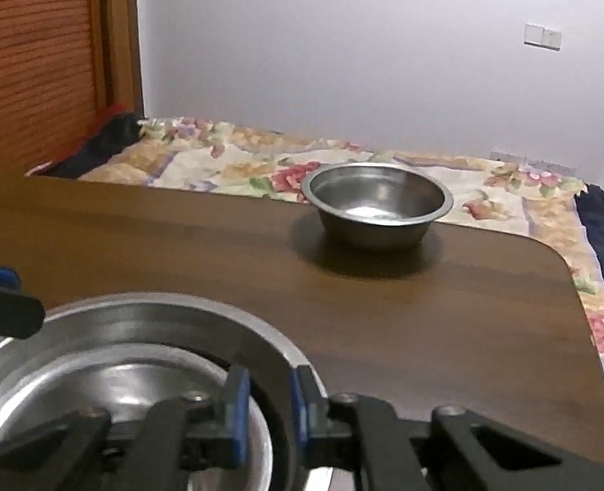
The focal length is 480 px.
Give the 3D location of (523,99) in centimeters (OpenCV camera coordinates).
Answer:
(97.8, -64.3, 188.6)

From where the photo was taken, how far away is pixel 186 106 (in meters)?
2.362

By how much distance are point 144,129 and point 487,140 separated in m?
1.458

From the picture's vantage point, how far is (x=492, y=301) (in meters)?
0.339

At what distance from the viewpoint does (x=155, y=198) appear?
48.8 cm

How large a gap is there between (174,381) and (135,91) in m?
2.434

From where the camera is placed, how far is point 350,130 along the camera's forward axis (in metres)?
2.178

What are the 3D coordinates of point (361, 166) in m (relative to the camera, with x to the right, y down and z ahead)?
(0.057, -0.075, 0.450)

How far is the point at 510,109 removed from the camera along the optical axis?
6.318 feet

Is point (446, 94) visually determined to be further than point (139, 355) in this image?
Yes

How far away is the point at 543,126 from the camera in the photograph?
190.9 centimetres

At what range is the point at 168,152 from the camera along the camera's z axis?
133.1 cm

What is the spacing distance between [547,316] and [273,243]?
0.758 feet

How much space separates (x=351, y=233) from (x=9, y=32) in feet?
3.544

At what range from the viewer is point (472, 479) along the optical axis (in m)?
0.064

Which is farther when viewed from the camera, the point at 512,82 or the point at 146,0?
the point at 146,0

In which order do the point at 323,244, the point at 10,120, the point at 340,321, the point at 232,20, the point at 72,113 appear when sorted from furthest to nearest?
the point at 232,20 → the point at 72,113 → the point at 10,120 → the point at 323,244 → the point at 340,321

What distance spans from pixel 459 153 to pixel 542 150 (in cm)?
39.4

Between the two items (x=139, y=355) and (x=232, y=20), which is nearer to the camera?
(x=139, y=355)

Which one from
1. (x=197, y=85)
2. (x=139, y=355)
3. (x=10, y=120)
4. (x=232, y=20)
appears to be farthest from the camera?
(x=197, y=85)

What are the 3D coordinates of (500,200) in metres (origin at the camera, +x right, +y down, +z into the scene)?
(0.523, -0.122, 1.188)

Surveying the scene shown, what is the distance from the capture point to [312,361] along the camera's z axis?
0.927 ft

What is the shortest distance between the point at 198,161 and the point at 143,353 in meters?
1.191
